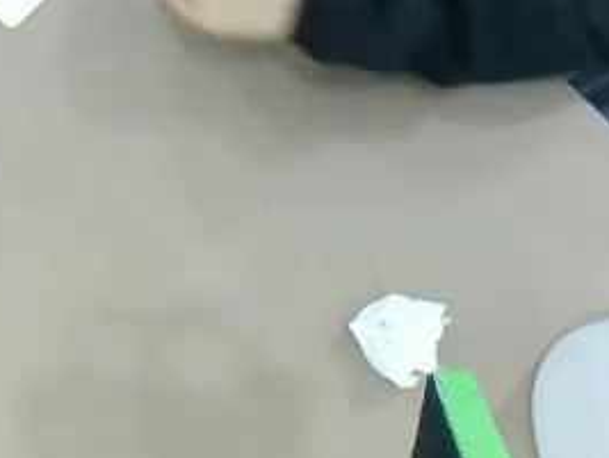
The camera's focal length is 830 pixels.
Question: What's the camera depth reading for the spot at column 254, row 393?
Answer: Close to 20.0 in.

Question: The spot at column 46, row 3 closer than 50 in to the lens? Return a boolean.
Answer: true

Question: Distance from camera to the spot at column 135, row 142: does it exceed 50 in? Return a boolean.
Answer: false

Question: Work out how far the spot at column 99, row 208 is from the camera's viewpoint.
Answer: Roughly 20.3 in from the viewpoint.

